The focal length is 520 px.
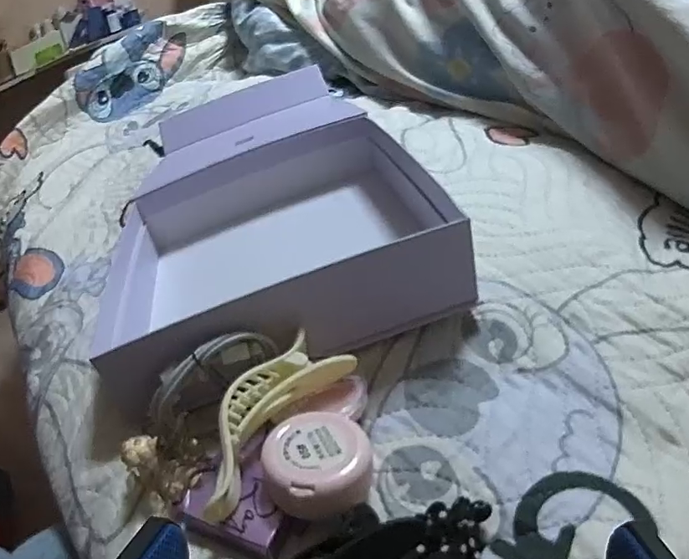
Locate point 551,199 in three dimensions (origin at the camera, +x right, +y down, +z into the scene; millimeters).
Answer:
(161, -68, 384)

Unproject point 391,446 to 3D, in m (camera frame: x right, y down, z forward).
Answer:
(0.023, 0.082, 0.243)

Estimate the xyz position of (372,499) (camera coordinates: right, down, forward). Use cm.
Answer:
(1.2, 10.1, 22.2)

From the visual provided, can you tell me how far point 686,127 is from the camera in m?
0.33

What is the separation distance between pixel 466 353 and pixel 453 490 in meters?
0.09

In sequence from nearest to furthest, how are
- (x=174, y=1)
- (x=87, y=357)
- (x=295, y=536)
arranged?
(x=295, y=536), (x=87, y=357), (x=174, y=1)

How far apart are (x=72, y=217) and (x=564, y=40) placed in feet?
1.79

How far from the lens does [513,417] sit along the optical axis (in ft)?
0.80

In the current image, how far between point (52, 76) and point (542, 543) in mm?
1901

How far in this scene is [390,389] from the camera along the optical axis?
10.68 inches

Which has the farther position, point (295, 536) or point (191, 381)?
point (191, 381)

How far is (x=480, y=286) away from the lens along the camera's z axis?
32.2 centimetres

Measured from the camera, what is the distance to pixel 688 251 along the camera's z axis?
317mm

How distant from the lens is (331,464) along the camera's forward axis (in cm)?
20.3

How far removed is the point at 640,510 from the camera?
18.5 centimetres

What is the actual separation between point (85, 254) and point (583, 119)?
1.590 feet

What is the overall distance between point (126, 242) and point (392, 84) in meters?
0.41

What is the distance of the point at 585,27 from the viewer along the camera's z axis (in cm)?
40.0

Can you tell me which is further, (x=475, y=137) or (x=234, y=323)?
(x=475, y=137)

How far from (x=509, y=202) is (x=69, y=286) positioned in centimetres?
37.9

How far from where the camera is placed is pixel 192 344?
267mm

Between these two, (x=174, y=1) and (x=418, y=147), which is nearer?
(x=418, y=147)

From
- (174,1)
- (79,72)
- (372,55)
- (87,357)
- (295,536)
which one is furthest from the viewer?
(174,1)
